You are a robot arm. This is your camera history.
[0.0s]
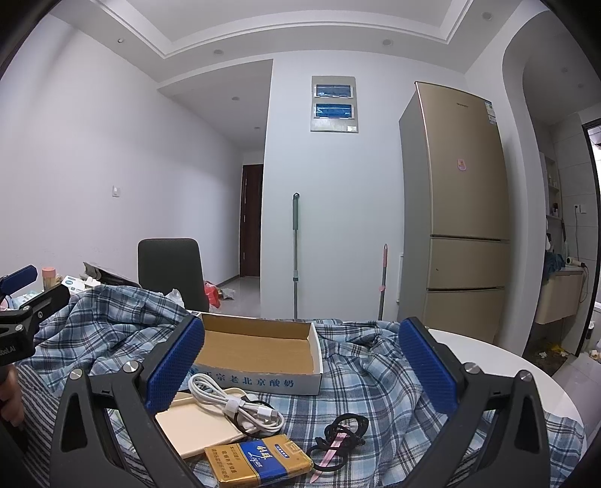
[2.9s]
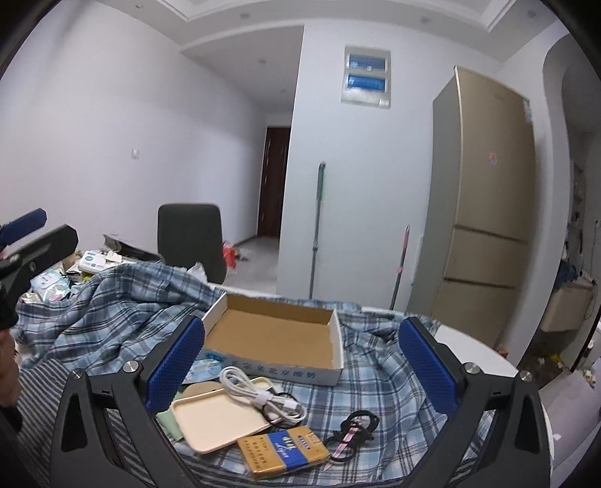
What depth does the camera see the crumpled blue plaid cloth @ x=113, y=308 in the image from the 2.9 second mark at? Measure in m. 0.36 metres
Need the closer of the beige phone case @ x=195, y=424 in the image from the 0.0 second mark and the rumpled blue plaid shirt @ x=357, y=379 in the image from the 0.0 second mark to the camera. the beige phone case
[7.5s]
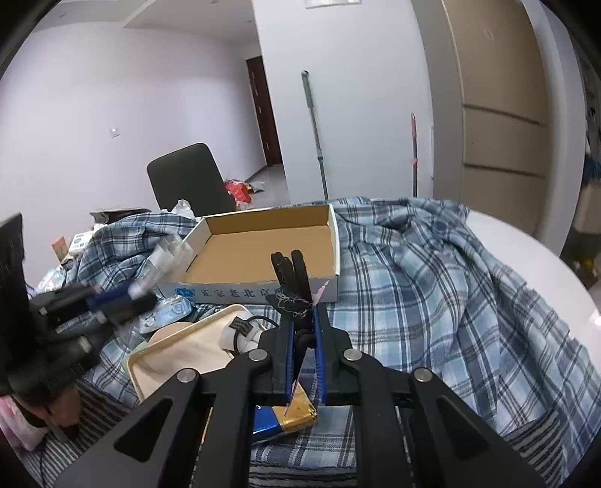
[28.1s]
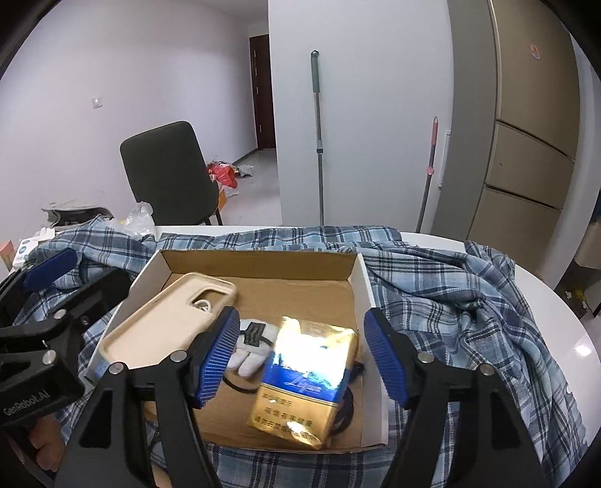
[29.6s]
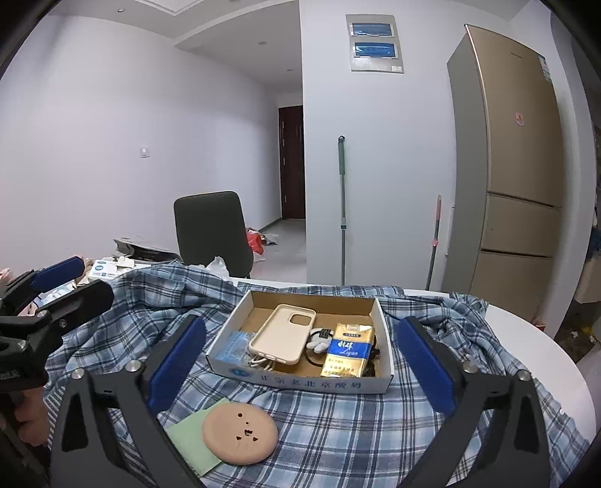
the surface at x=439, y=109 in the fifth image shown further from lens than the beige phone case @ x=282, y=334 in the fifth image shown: yes
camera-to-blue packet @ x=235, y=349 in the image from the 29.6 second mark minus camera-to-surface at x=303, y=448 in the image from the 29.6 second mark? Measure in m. 0.11 metres
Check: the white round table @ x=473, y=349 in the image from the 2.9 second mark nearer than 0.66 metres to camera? yes
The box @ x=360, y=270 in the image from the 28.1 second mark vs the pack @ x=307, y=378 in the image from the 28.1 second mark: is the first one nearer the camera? no
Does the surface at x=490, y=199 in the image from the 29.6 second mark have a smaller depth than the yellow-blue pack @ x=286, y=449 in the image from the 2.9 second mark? no
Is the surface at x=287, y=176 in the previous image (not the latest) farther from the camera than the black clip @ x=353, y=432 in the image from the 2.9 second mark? yes
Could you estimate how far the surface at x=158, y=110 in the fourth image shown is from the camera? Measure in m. 1.55 metres
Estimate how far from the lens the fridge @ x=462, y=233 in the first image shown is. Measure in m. 0.89 metres
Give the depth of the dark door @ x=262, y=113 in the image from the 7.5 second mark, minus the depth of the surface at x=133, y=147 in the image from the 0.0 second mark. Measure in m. 2.06 metres
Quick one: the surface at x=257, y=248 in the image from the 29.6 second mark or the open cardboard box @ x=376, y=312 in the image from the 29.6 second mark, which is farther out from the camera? the surface at x=257, y=248 in the image from the 29.6 second mark
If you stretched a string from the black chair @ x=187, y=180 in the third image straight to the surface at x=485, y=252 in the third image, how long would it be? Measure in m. 1.18 metres
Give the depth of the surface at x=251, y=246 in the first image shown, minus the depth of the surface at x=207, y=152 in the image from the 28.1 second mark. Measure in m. 1.87 metres
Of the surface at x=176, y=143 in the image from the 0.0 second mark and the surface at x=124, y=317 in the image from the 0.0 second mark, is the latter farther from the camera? no
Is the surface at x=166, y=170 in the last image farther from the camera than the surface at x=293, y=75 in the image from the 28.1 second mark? yes
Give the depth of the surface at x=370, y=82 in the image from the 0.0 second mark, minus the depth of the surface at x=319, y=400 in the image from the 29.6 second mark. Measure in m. 1.10 metres
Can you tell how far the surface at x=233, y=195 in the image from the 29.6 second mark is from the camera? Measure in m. 1.09 metres
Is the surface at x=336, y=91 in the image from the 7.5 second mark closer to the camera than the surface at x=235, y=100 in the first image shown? yes
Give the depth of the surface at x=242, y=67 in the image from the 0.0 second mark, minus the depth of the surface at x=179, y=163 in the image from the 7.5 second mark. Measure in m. 0.58 metres
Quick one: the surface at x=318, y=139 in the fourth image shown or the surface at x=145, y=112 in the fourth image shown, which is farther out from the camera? the surface at x=145, y=112 in the fourth image shown
